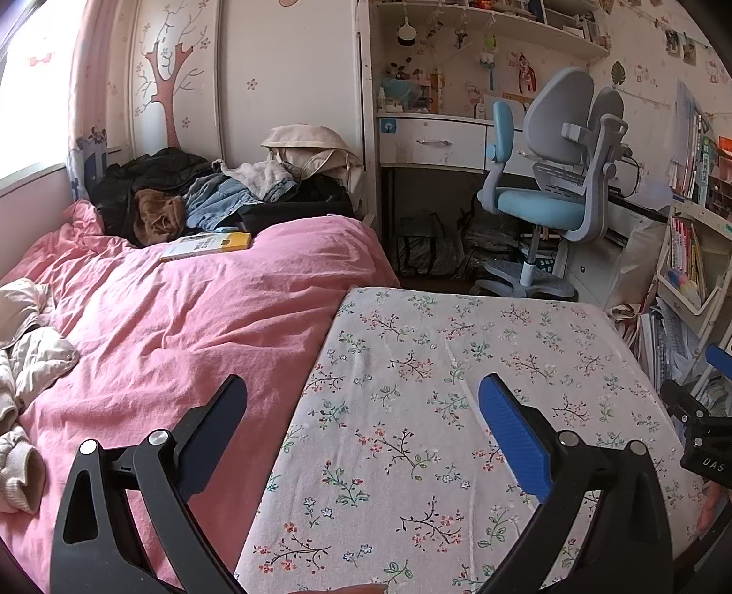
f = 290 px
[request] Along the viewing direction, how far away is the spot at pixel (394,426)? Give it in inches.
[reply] 10.7 in.
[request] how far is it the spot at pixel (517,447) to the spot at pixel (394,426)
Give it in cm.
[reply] 22.1 cm.
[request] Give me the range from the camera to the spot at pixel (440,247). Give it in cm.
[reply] 139.2 cm.
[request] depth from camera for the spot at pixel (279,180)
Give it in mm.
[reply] 789 mm.
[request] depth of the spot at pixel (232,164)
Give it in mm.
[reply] 1060 mm.
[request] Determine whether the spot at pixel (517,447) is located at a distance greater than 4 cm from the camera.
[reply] Yes.
